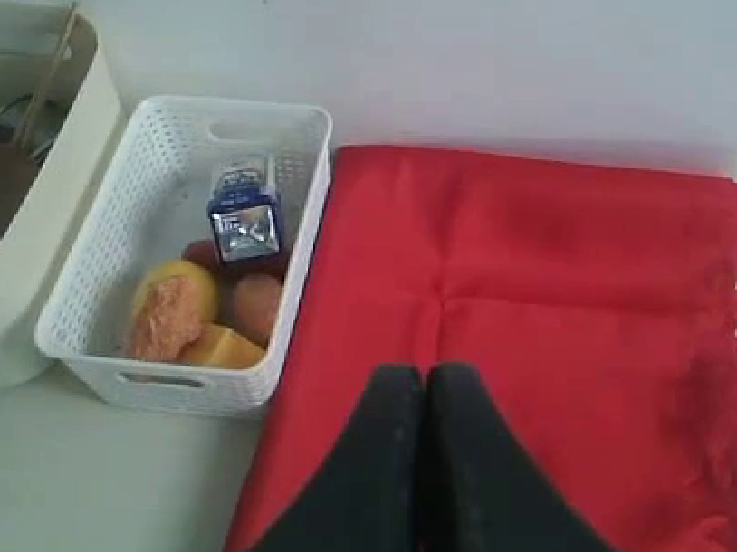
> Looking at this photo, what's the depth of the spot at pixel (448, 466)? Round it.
Approx. 9 cm.
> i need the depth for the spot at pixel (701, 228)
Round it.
Approx. 61 cm.
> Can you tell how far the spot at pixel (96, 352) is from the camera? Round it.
Approx. 63 cm.
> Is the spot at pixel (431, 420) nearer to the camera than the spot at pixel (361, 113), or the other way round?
The spot at pixel (431, 420).
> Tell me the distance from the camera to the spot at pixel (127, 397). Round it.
Approx. 61 cm.
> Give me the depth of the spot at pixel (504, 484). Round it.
Approx. 9 cm.
